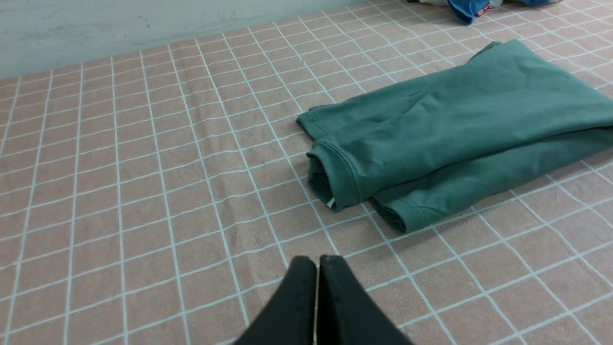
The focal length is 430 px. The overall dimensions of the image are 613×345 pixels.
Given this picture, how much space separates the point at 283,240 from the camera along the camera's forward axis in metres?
0.413

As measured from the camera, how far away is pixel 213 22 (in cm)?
77.4

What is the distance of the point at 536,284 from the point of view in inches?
14.11

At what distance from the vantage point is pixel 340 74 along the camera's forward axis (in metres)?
0.636

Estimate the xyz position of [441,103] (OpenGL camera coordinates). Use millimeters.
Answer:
(151, 84, -489)

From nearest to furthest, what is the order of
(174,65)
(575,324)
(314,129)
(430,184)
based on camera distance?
(575,324) → (430,184) → (314,129) → (174,65)

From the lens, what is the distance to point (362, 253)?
0.395 meters

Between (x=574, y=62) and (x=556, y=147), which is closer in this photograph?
(x=556, y=147)

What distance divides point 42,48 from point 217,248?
53.4 cm

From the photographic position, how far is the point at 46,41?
0.703 m

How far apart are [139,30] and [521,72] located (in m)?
0.599

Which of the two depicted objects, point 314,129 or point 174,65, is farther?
point 174,65

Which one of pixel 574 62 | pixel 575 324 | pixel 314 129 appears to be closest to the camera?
pixel 575 324

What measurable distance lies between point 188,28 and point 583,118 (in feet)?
2.038

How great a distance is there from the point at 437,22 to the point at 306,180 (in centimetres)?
43.9

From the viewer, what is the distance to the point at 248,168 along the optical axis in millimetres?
494

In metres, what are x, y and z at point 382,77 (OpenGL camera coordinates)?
(0.106, 0.144, -0.620)

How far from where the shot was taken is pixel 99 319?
36.5 centimetres

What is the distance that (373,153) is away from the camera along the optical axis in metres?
0.429

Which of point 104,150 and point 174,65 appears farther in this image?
point 174,65

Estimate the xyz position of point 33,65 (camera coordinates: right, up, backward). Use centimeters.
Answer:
(-45.5, 18.6, -71.9)

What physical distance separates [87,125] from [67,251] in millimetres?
223

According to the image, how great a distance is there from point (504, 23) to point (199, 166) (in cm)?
55.4
